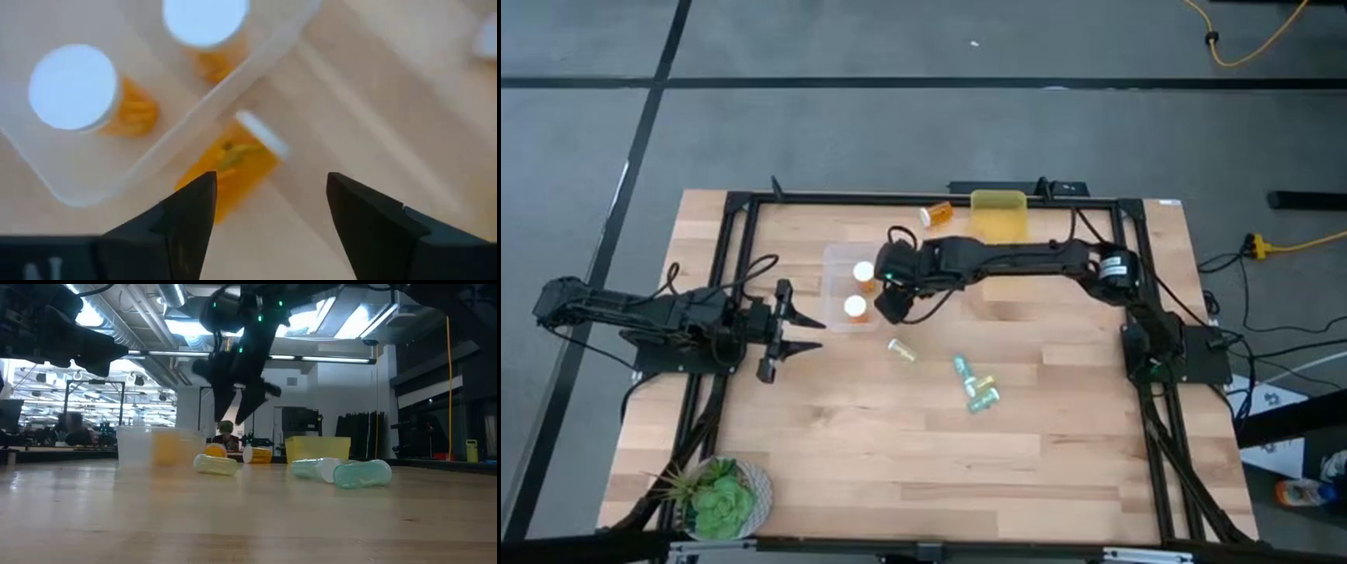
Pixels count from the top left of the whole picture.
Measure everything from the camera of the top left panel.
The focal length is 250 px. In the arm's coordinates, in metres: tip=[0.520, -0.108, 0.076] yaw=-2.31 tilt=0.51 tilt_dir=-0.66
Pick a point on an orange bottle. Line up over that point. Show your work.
Orange bottle: at (229, 164)
Where the gripper would land: (266, 180)
Error right in the image ~ -0.024 m
Error up in the image ~ 0.011 m
Image right, in the arm's axes = (cos(yaw), sin(yaw)) = (cos(-2.31), sin(-2.31)) = (-0.674, -0.739)
Image up, in the arm's axes = (-sin(yaw), cos(yaw)) = (0.739, -0.674)
Move = error right * image right + error up * image up = -0.024 * (-0.674, -0.739) + 0.011 * (0.739, -0.674) = (0.024, 0.010) m
Goal = tip + move = (0.520, -0.108) + (0.024, 0.010) = (0.544, -0.098) m
Distance to move = sqrt(0.024**2 + 0.010**2) = 0.026 m
Lined up already (within 0.02 m)? 0.026 >= 0.02, so no
